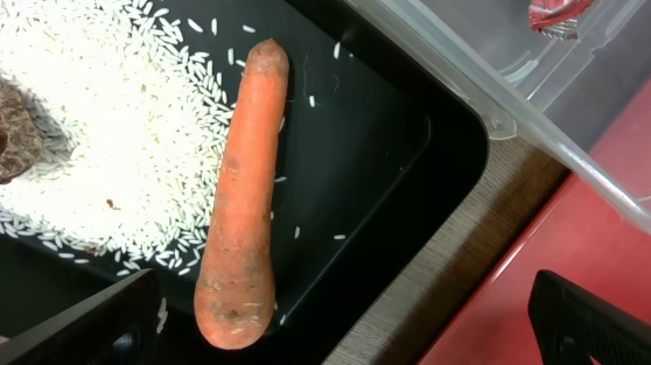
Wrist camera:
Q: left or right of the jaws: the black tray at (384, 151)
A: Right.
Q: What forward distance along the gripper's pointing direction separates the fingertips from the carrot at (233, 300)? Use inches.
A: 2.1 inches.
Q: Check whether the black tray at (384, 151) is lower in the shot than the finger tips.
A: No.
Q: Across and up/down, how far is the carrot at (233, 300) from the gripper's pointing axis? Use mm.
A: Left by 52 millimeters / down by 61 millimeters.
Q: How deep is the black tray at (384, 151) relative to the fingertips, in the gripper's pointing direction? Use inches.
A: 4.2 inches.
